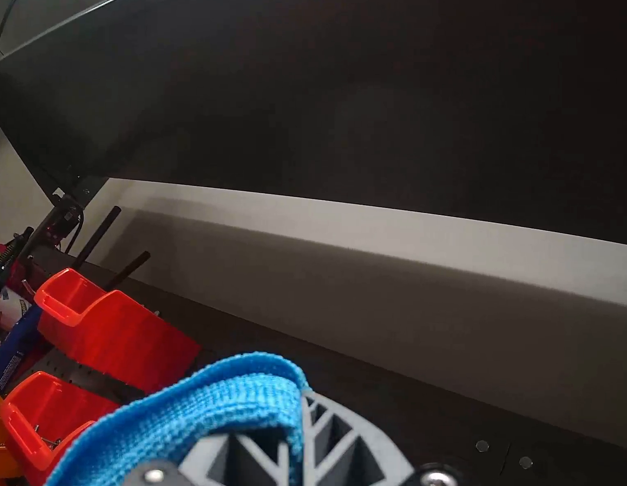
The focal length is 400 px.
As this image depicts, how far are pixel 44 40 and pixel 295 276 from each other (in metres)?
0.48

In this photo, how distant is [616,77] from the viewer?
246 millimetres

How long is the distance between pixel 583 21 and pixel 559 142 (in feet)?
0.34

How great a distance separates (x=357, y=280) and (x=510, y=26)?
0.39 meters

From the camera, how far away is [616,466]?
257mm

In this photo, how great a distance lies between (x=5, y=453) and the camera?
395 mm

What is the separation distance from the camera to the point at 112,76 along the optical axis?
48.8cm

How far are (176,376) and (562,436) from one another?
382mm

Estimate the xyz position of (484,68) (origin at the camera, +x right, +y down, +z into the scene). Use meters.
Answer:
(0.125, -0.129, 0.291)

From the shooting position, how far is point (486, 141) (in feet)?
1.13

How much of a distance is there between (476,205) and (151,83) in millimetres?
397

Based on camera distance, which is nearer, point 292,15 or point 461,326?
point 292,15

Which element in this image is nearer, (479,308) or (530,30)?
(530,30)

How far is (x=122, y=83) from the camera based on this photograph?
491 millimetres

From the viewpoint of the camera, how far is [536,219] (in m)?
0.39

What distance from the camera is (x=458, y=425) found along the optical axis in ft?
1.04

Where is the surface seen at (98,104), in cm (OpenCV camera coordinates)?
(-31.1, -20.6, 56.0)

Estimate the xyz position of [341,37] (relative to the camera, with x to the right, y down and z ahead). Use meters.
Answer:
(0.023, -0.165, 0.323)

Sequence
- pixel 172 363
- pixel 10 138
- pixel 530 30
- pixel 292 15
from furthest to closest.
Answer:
1. pixel 10 138
2. pixel 172 363
3. pixel 292 15
4. pixel 530 30

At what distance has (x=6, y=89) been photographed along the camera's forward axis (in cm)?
63.6

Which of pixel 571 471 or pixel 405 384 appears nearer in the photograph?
pixel 571 471

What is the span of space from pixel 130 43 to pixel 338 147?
0.26 meters

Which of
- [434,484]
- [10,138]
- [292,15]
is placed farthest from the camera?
[10,138]
